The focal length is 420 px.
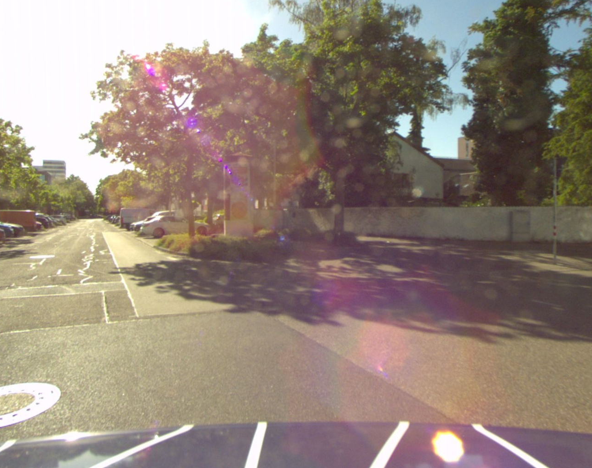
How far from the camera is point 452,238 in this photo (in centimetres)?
2069

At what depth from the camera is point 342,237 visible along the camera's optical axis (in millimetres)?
17698

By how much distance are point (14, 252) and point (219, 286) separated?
43.3 feet

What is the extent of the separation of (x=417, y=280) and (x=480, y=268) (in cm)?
305

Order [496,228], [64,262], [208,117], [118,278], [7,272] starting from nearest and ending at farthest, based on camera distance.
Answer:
[118,278] → [7,272] → [64,262] → [208,117] → [496,228]

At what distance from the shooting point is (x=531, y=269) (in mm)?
13287

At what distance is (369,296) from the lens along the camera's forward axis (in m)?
8.67

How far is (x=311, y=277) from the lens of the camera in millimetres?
11185

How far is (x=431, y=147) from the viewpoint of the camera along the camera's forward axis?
1705 inches

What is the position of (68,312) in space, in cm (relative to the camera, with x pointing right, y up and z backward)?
(-381, -130, -677)

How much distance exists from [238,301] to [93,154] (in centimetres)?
1174

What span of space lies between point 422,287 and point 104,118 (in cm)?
1558

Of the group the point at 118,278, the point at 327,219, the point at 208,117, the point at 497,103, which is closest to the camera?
the point at 118,278

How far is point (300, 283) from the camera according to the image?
10150mm

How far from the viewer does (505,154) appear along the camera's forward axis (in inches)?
792

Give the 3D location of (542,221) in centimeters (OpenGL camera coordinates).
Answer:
(1105, 62, -2002)

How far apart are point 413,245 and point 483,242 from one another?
387 cm

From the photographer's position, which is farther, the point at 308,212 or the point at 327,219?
the point at 308,212

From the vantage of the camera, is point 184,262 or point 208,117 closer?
point 184,262

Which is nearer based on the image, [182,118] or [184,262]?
[184,262]

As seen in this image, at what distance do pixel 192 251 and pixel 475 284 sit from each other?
9314 millimetres

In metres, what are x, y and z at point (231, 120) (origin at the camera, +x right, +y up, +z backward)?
(-2.29, 3.92, -14.18)

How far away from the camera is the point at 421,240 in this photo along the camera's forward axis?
20.8 m
